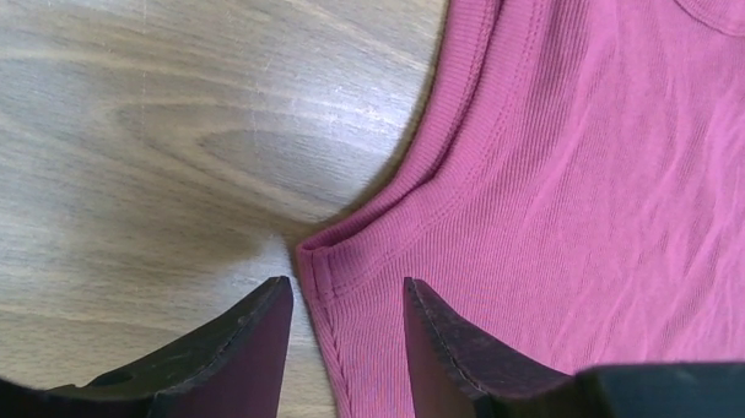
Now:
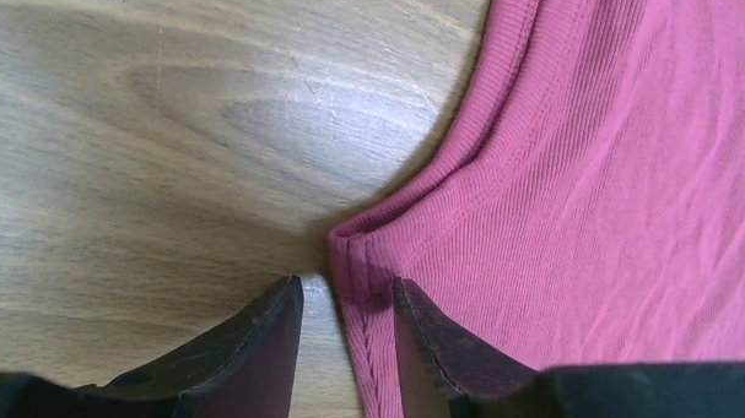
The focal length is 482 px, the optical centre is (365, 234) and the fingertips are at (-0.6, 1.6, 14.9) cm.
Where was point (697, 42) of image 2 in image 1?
[649, 66]
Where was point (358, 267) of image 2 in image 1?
[323, 277]
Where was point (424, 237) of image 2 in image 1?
[385, 249]
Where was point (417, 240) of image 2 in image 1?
[379, 252]
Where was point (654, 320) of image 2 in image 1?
[624, 326]
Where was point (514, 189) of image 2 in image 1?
[474, 204]
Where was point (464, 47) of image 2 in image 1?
[420, 78]
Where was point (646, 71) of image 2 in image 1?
[597, 95]
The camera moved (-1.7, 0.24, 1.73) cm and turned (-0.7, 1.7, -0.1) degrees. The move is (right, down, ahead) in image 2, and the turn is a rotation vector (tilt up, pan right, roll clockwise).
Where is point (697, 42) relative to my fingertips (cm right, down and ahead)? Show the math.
In image 1: (649, 66)
Lens distortion: small
Corrected for the turn = (649, 66) rotated by (0.7, -1.7, 0.1) degrees = (632, 63)
Disparity in x = 632 − 697 = -65 px
Pixels from centre = 632 − 365 = 267 px
Depth = (focal length × move right − pixels from centre × move ahead) / disparity = (482 × (-1.7) − 267 × 1.73) / (-65) = (-819.4 − 461.91) / (-65) = -1281.31 / (-65) = 19.7 cm
Right of the camera ≈ 13.8 cm
Down from the camera ≈ -8.0 cm
From the fingertips = (right, down, depth) − fingertips = (13.8, -8.0, 19.7) − (-0.6, 1.6, 14.9) = (14.4, -9.6, 4.8) cm
If I closed now, would that point be between the fingertips? no
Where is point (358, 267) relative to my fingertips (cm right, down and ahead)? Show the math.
In image 1: (323, 277)
Lens distortion: small
Corrected for the turn = (323, 277) rotated by (0.7, -1.7, 0.1) degrees = (309, 271)
Disparity in x = 309 − 358 = -49 px
Pixels from centre = 309 − 365 = -56 px
Depth = (focal length × move right − pixels from centre × move ahead) / disparity = (482 × (-1.7) − (-56) × 1.73) / (-49) = (-819.4 − (-96.88)) / (-49) = -722.52 / (-49) = 14.7 cm
Right of the camera = (x − centre x) × depth / focal length = (358 − 365) × 14.7 / 482 = -0.2 cm
Down from the camera = (y − centre y) × depth / focal length = (267 − 234) × 14.7 / 482 = 1.0 cm
From the fingertips = (right, down, depth) − fingertips = (-0.2, 1.0, 14.7) − (-0.6, 1.6, 14.9) = (0.4, -0.6, -0.2) cm
If I closed now, would that point be between the fingertips? yes
